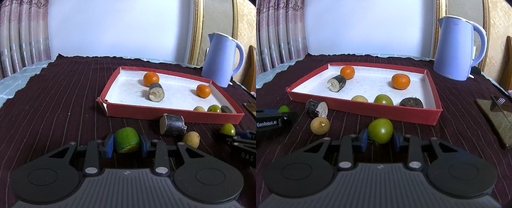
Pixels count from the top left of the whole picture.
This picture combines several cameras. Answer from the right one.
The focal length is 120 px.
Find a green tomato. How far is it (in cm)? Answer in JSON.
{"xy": [380, 130], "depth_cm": 12.7}
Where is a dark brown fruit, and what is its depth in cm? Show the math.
Location: (411, 102)
Endpoints: (400, 101), (422, 103)
Apparent size = √((422 − 400)² + (103 − 101)²) = 22 px
True size ≈ 3.8 cm
Depth = focal length × true size / apparent size = 120 × 3.8 / 22 = 20.7 cm
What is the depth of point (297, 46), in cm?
94.8
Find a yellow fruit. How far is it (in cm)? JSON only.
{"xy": [360, 98], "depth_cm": 20.2}
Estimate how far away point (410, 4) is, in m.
0.61
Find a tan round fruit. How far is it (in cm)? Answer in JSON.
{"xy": [320, 125], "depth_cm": 15.4}
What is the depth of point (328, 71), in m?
0.37
